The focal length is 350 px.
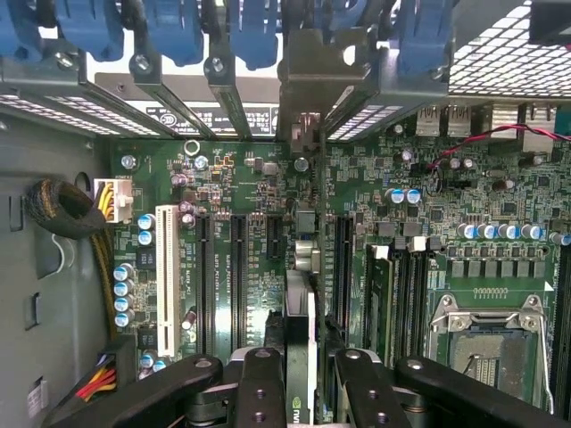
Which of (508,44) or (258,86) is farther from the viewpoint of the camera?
(258,86)

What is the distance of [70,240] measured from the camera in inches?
6.57

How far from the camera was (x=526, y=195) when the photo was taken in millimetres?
215

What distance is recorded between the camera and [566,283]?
0.723ft

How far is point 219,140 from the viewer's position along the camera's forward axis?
204 millimetres

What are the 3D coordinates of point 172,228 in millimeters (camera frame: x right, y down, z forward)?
(-63, 6, 198)

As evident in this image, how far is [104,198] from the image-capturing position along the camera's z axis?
0.583ft

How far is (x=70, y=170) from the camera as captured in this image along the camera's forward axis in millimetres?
175

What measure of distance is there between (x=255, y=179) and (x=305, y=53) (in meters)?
0.12

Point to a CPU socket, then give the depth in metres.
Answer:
[485,332], 0.219 metres

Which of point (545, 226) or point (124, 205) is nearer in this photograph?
point (124, 205)

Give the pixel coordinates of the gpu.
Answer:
(301,332)

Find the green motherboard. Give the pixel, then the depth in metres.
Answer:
(224, 187), 0.207 metres

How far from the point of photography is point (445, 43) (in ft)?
0.28

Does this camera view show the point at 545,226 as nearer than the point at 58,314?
No

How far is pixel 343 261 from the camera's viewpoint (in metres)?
0.21

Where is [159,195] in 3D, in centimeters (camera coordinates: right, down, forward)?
(-7.3, -1.3, 20.5)

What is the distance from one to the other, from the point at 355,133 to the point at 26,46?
132mm

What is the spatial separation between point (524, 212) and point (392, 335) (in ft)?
0.37

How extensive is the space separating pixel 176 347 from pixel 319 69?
0.17 m
